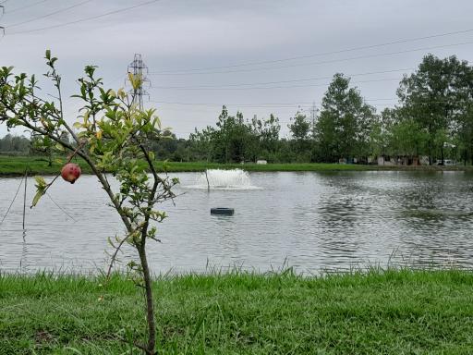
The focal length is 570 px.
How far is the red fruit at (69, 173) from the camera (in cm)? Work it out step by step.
Opposite edges: (70, 162), (71, 183)
True size ≈ 9.2 cm
Apparent size = √((71 - 70)² + (183 - 162)²) = 21 px
Distance from the camera = focal length · true size / apparent size = 570 · 9.2 / 21 = 249.7 cm
